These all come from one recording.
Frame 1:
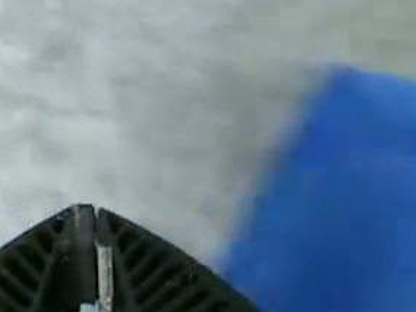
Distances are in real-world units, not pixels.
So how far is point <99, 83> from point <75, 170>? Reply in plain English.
The distance separating point <99, 83> and point <75, 170> is roughly 1.9 cm.

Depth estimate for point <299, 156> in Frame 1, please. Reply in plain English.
As far as I can tell, point <299, 156> in Frame 1 is 14.1 cm from the camera.

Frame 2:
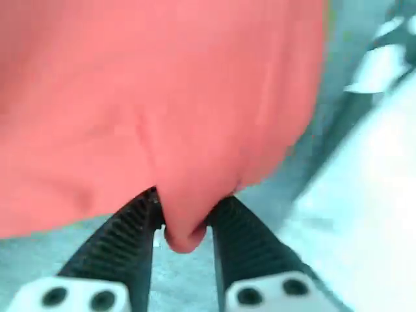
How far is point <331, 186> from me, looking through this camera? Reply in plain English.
Point <331, 186> lies at roughly 15.8 cm from the camera.

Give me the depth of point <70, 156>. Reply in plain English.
The distance from the camera to point <70, 156> is 15.7 cm.

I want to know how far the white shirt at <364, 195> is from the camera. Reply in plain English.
Relative to the camera, the white shirt at <364, 195> sits at a depth of 14.9 cm.

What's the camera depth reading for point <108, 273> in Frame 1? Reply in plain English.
Point <108, 273> in Frame 1 sits 11.3 cm from the camera.

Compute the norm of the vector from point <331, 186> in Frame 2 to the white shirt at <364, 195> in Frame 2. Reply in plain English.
As the crow flies, point <331, 186> in Frame 2 to the white shirt at <364, 195> in Frame 2 is 1.6 cm.

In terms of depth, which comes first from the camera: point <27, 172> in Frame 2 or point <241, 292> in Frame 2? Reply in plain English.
Comparing point <27, 172> in Frame 2 with point <241, 292> in Frame 2, the nearer to the camera is point <241, 292> in Frame 2.

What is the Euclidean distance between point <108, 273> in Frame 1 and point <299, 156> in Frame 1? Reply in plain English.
The 3D distance between point <108, 273> in Frame 1 and point <299, 156> in Frame 1 comes to 4.9 cm.

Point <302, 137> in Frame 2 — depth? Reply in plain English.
Point <302, 137> in Frame 2 appears at a camera distance of 17.0 cm.

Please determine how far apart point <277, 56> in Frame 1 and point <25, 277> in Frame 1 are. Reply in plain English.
Point <25, 277> in Frame 1 lies at a distance from point <277, 56> in Frame 1 of about 6.7 cm.

